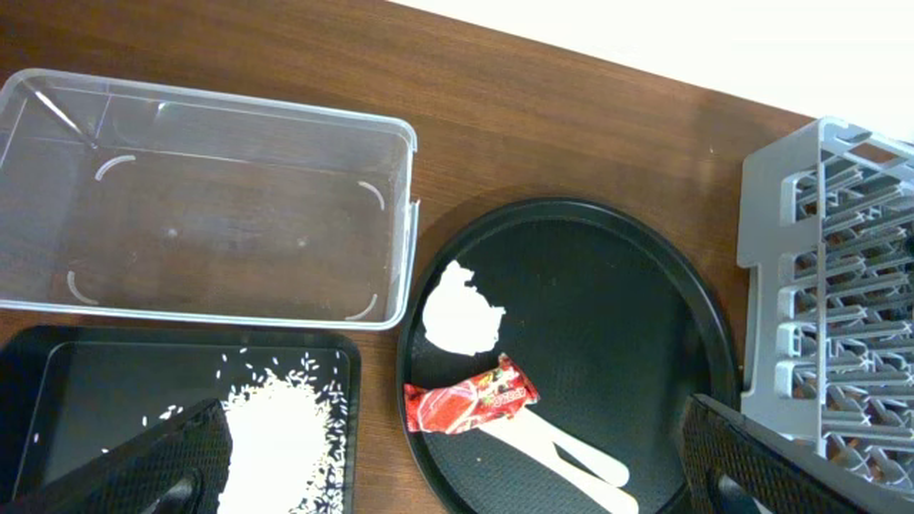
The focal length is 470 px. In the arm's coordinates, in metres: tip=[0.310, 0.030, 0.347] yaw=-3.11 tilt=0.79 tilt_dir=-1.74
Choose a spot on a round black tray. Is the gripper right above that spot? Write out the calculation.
Round black tray: at (614, 334)
Spot straight below the gripper: (383, 409)
Error right in the picture ~ 0.243 m
Error up in the picture ~ 0.078 m
Picture right, in the arm's axes = (cos(yaw), sin(yaw)) = (cos(-3.11), sin(-3.11)) = (-1.000, -0.032)
Picture up, in the arm's axes = (-sin(yaw), cos(yaw)) = (0.032, -1.000)
Move = error right * picture right + error up * picture up = 0.243 * (-1.000, -0.032) + 0.078 * (0.032, -1.000) = (-0.241, -0.086) m
Goal = tip + move = (0.310, 0.030) + (-0.241, -0.086) = (0.069, -0.056) m
Distance to move = sqrt((-0.241)**2 + (-0.086)**2) = 0.256 m
Lined up (within 0.02 m)? 0.256 >= 0.02, so no
